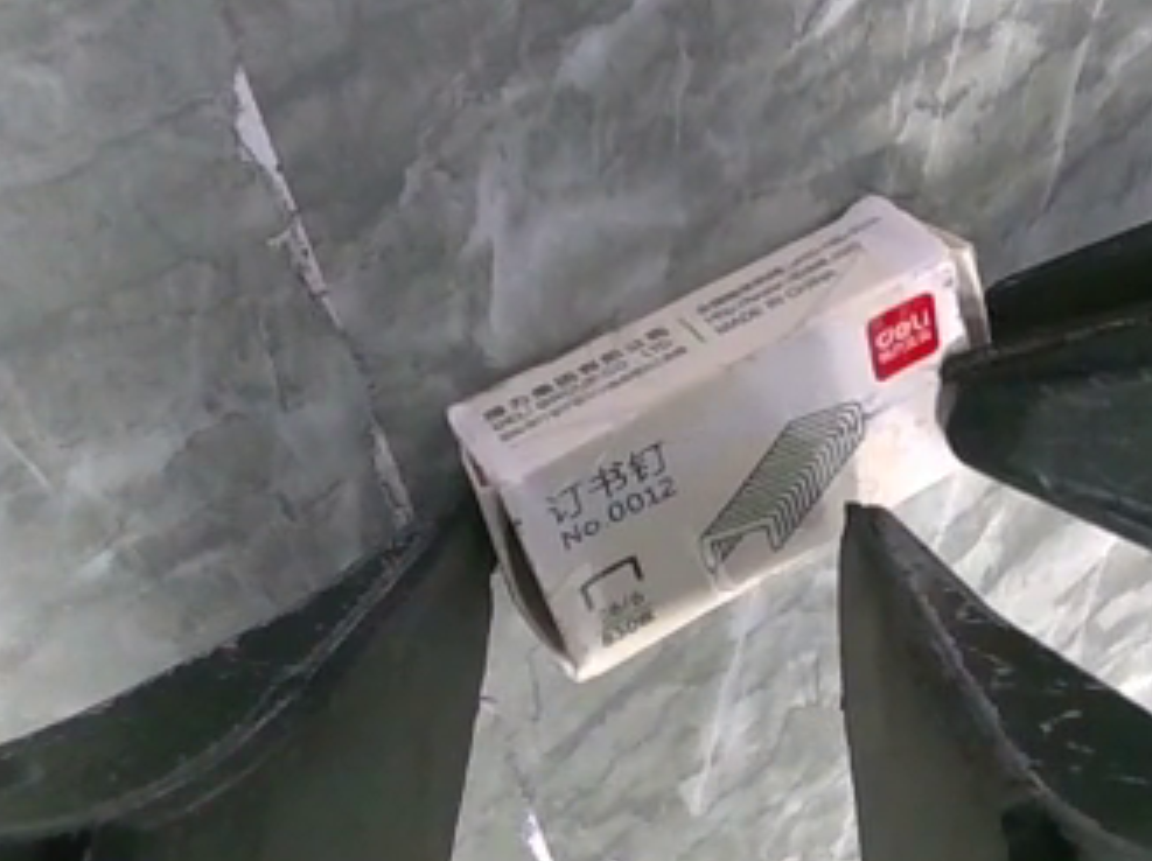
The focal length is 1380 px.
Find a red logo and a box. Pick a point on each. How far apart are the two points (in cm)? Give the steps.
Red logo: at (901, 334), depth: about 14.6 cm
Box: at (684, 456), depth: about 14.0 cm
Gap across the image: about 2.6 cm
Depth gap = 14.6 - 14.0 = 0.6 cm
Distance = sqrt(gap across the image^2 + depth gap^2) = sqrt(2.6^2 + 0.6^2) = 2.7 cm
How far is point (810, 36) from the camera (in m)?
0.144
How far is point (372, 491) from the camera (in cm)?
14.5
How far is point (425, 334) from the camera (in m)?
0.139
